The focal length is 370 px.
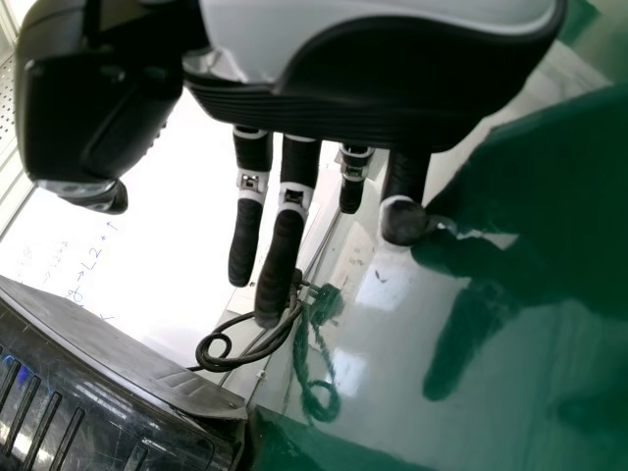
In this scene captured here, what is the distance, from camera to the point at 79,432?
7.1cm

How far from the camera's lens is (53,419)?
69 mm

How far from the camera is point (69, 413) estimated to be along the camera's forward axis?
0.235ft

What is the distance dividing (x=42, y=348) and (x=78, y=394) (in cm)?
1.6

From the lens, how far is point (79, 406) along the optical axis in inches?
2.90

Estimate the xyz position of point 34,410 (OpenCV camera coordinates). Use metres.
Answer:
(-0.075, 0.044, 0.068)

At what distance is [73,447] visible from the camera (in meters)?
0.068

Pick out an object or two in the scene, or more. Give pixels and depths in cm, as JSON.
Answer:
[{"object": "oven", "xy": [108, 393], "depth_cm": 7.8}]

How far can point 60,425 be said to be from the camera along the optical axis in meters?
0.069

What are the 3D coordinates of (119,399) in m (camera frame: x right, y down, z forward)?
(-0.054, 0.041, 0.078)

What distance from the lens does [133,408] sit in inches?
3.10

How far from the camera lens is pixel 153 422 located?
0.260 ft
